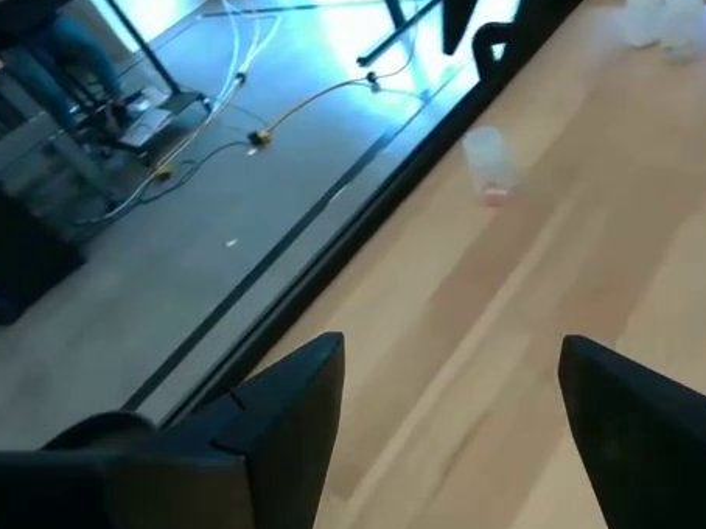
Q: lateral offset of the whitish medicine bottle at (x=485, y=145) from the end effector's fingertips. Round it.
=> Right 5 cm
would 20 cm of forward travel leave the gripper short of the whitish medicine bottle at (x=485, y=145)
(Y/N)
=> Y
